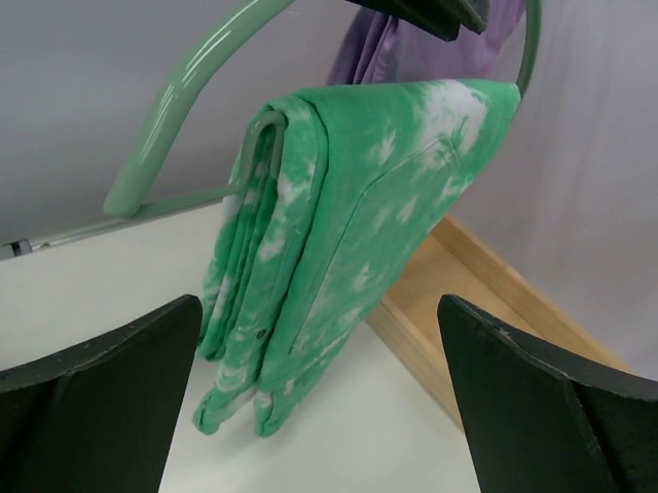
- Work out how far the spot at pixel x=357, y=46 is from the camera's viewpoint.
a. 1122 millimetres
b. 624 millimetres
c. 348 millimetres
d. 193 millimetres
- c
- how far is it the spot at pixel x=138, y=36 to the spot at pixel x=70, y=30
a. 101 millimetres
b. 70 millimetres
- b
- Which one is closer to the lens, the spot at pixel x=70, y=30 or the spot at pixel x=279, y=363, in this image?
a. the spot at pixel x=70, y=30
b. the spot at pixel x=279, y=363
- b
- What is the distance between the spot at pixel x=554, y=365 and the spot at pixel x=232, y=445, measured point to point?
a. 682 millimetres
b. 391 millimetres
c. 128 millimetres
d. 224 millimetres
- b
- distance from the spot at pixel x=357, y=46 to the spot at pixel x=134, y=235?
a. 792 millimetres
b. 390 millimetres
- b
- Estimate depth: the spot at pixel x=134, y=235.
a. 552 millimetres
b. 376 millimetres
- a
